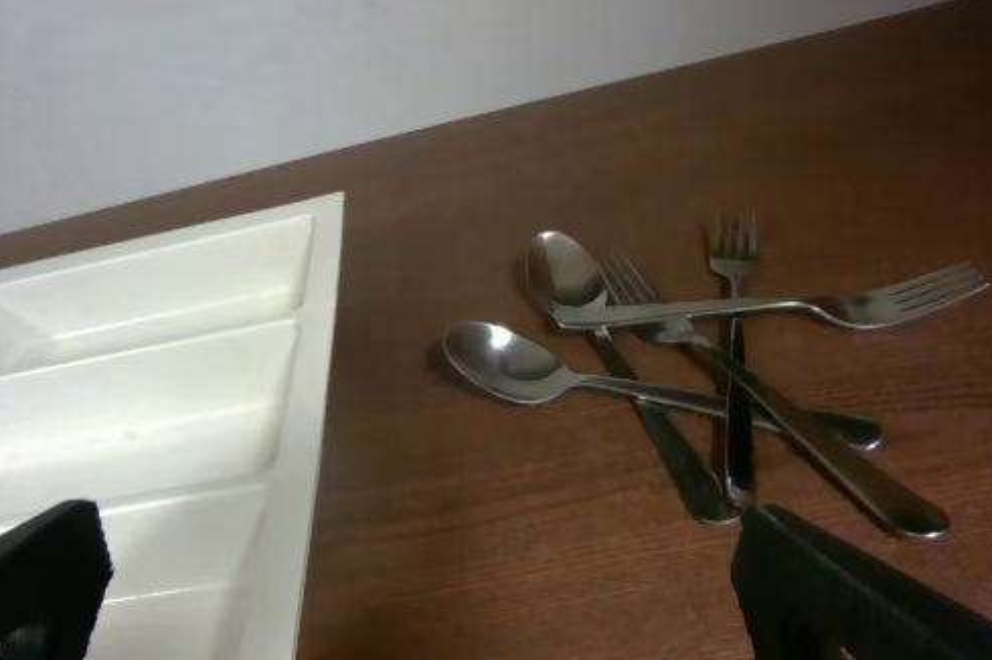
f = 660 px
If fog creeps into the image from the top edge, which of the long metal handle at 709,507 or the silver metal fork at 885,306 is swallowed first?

The silver metal fork.

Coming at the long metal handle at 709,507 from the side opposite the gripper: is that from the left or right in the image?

Right.

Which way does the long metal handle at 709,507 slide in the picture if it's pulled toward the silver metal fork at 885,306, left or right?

Right.

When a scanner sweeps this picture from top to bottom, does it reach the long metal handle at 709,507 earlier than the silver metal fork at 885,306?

No.

